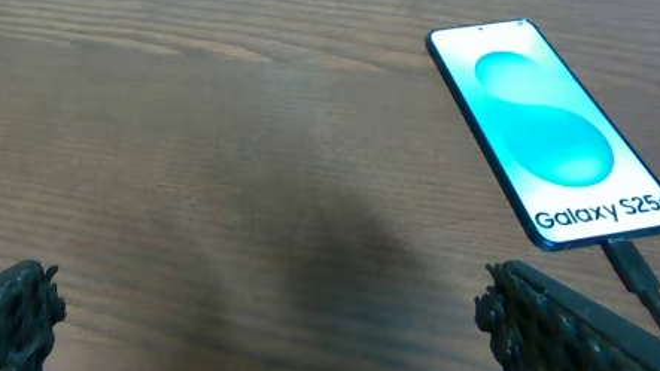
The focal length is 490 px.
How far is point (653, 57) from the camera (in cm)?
31.4
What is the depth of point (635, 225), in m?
0.23
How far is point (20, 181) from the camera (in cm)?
25.9
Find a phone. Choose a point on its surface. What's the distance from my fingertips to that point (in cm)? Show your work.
Where the fingertips would meet: at (259, 291), depth ≈ 9.5 cm
Phone: at (586, 194), depth ≈ 23.9 cm
Forward = object depth - fingertip depth = 23.9 - 9.5 = 14.4 cm
Right of the fingertips ≈ 16.1 cm
Down from the fingertips ≈ 0.3 cm
Total distance = sqrt(forward^2 + right^2 + down^2) = sqrt(14.4^2 + 16.1^2 + 0.3^2) = 21.6 cm
